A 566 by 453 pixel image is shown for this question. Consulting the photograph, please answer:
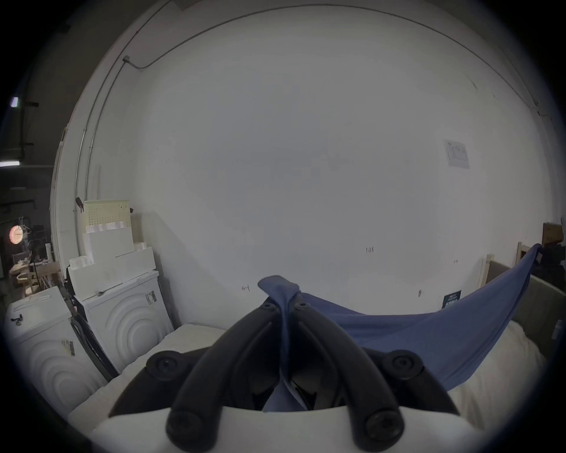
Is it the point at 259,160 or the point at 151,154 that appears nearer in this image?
the point at 259,160

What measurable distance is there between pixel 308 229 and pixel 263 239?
0.226 meters

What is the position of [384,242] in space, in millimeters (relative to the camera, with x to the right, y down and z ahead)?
(487, 75, 711)

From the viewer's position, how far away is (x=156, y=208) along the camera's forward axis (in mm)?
959

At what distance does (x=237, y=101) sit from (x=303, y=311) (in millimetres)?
1089

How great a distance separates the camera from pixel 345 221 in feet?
2.432

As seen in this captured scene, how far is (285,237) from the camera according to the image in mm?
803

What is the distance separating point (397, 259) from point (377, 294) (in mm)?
203

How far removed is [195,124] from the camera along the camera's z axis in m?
0.849

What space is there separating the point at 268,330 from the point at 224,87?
1.252m

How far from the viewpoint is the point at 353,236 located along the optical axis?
0.739 metres

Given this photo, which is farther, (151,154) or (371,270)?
(151,154)

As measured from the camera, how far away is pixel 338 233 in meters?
0.752

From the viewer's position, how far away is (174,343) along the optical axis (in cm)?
63.2

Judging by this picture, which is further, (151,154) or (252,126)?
(151,154)

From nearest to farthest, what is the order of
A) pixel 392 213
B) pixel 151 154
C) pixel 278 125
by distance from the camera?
pixel 392 213, pixel 278 125, pixel 151 154

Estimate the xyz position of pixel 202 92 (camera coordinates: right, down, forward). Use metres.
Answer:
(-0.557, -0.927, 0.823)

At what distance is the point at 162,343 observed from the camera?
607 mm

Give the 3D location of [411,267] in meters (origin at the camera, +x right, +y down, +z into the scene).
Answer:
(0.661, 0.207, 0.689)

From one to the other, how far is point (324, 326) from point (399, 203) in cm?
82.7

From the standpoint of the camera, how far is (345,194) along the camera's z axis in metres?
0.730

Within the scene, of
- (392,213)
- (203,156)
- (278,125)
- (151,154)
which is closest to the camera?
(392,213)

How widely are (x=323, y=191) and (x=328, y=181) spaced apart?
52mm
